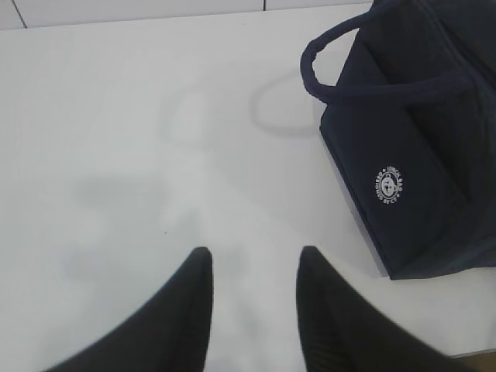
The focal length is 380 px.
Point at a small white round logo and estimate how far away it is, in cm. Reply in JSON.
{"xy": [388, 180], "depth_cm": 33.9}
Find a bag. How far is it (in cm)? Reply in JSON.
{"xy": [408, 123], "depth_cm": 30.3}
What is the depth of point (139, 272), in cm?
36.4
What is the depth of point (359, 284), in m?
0.359
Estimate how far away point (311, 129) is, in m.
0.482
